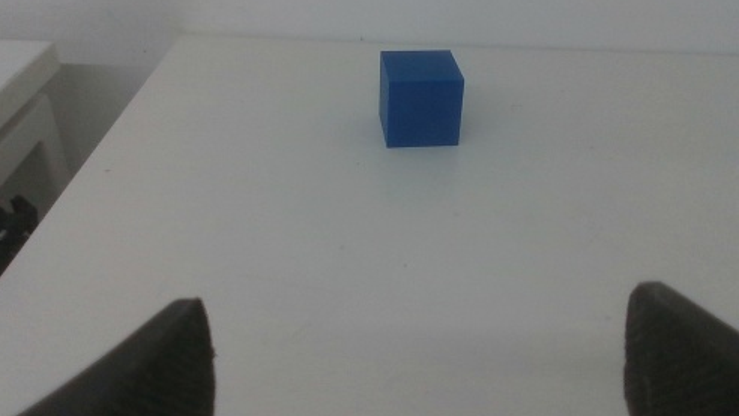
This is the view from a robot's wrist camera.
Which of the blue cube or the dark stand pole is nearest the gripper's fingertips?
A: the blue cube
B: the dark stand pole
A

